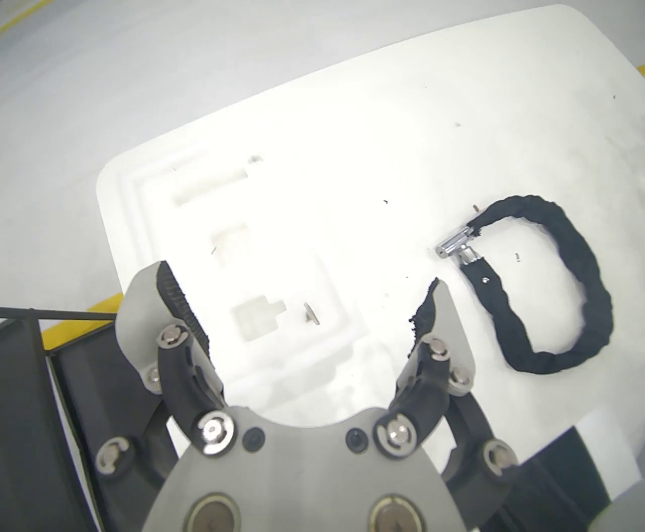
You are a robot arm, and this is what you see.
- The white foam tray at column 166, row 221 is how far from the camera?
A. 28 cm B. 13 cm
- A
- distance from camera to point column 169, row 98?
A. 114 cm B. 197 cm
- A
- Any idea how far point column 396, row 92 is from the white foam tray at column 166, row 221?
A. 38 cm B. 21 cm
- A
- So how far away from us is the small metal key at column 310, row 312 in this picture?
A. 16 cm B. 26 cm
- B
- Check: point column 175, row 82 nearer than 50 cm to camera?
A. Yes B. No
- B
